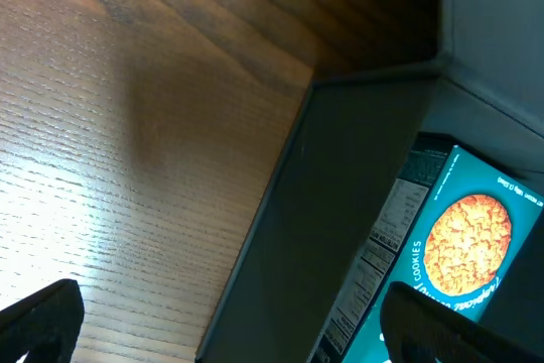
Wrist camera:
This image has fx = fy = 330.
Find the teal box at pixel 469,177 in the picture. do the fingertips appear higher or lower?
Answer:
lower
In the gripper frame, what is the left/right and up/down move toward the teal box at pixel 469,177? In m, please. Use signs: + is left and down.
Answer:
-0.123, -0.001
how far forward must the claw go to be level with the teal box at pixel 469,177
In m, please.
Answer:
0.079
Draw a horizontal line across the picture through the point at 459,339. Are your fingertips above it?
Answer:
yes
